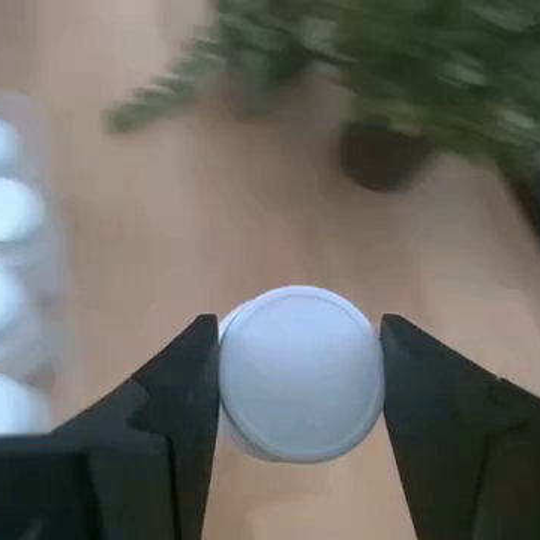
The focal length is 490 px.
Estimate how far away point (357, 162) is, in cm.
33.8
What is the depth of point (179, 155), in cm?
34.5
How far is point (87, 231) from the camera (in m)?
0.310
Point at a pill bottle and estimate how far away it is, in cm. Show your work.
Pixel: (300, 372)
Edge pixels: (299, 285), (304, 462)
Size in the image = √((304 − 299)² + (462 − 285)²) = 177 px
Physical size ≈ 3.4 cm
Depth = focal length × physical size / size in the image = 490 × 3.4 / 177 = 9.4 cm
